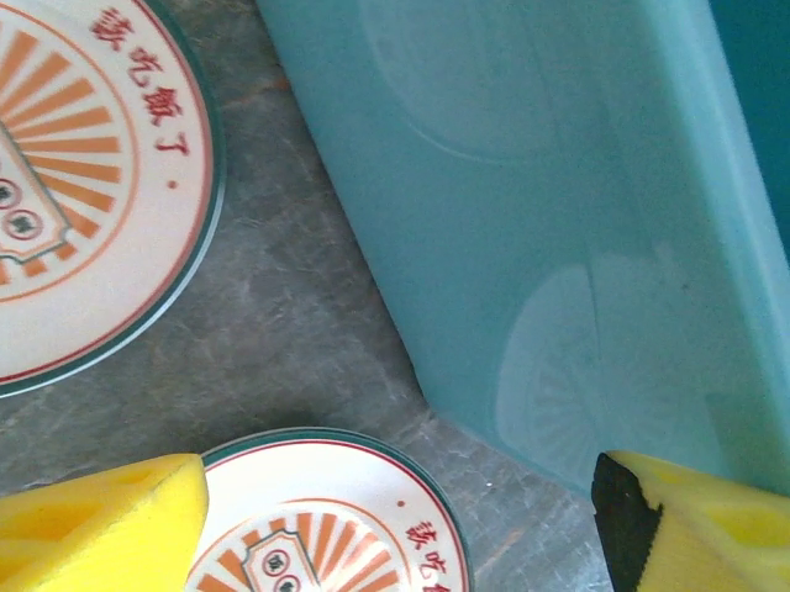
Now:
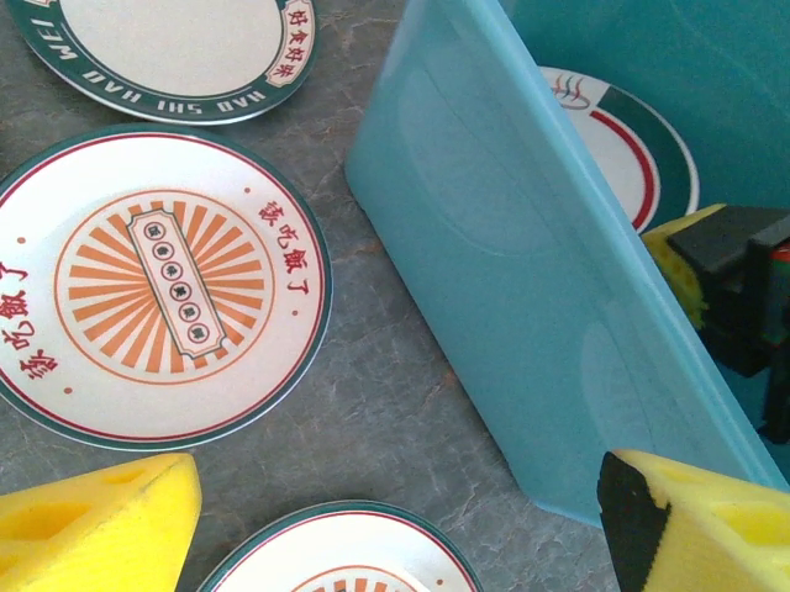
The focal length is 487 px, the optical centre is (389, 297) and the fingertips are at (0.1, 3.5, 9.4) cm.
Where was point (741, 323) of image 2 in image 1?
out of view
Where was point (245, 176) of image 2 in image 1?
out of view
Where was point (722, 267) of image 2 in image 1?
out of view
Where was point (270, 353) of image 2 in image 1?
[143, 245]
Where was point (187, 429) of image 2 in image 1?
[31, 364]
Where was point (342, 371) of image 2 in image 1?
[255, 262]
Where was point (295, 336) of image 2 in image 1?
[177, 217]
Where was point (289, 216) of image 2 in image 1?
[142, 34]
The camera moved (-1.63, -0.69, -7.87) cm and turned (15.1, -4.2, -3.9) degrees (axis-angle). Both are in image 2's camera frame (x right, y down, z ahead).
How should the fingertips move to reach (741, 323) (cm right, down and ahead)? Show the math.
Match in image 1: out of view, so can't triangulate
Depth ≈ 19.7 cm
Right of the camera ≈ 14.4 cm
Down from the camera ≈ 1.1 cm
Offset = (right, down, depth) - fingertips = (14.4, 1.1, 19.7) - (0.1, 3.5, 9.4) = (14.3, -2.4, 10.3) cm
Would closing now pinch that exact spot? no
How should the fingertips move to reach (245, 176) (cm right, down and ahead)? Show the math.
Match in image 1: out of view, so can't triangulate
Depth ≈ 29.3 cm
Right of the camera = (x - centre x) · depth / focal length = (245 - 389) · 29.3 / 487 = -8.7 cm
Down from the camera = (y - centre y) · depth / focal length = (176 - 297) · 29.3 / 487 = -7.3 cm
Offset = (right, down, depth) - fingertips = (-8.7, -7.3, 29.3) - (0.1, 3.5, 9.4) = (-8.8, -10.8, 19.9) cm
Would closing now pinch that exact spot? no
